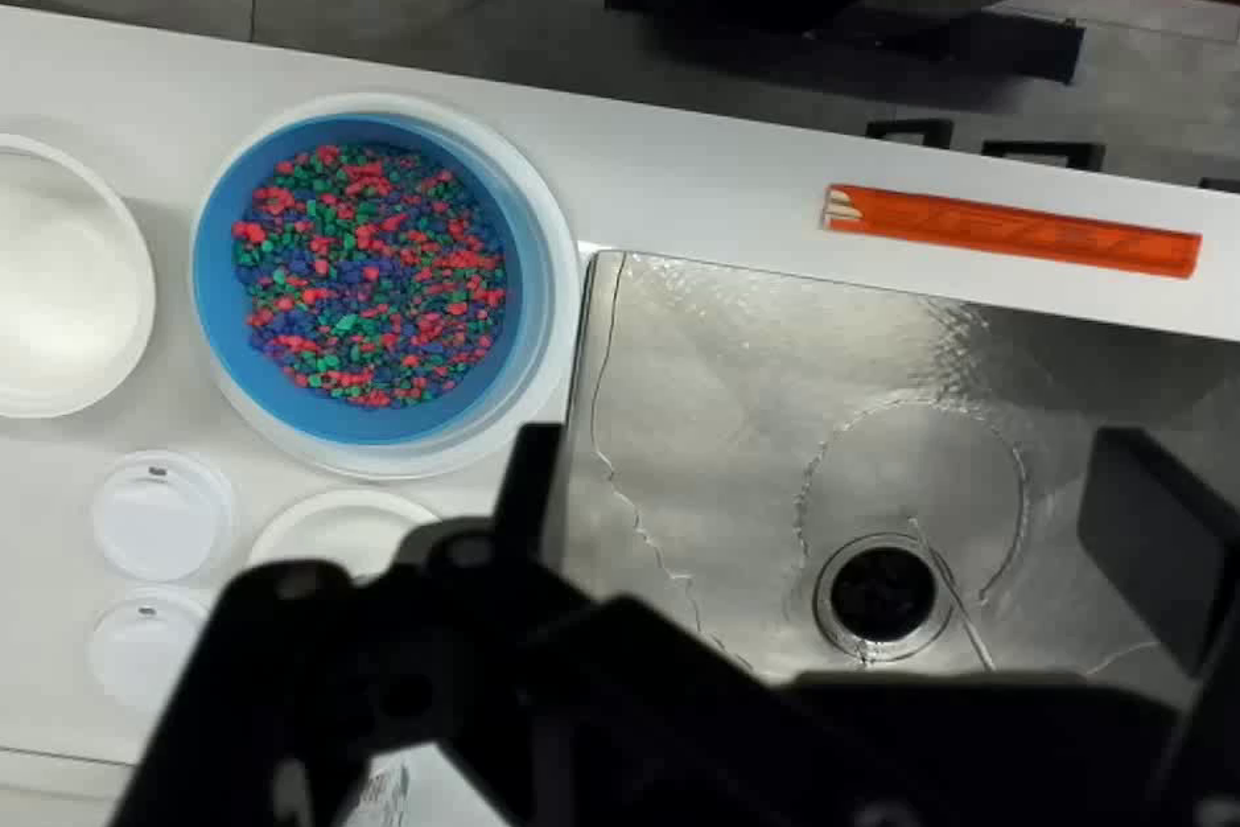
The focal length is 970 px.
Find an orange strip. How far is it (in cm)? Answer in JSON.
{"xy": [1016, 234], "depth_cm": 57.7}
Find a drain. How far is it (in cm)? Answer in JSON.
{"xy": [882, 596], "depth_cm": 81.0}
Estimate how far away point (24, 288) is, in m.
0.589
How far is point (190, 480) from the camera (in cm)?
60.8
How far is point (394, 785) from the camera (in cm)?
60.4
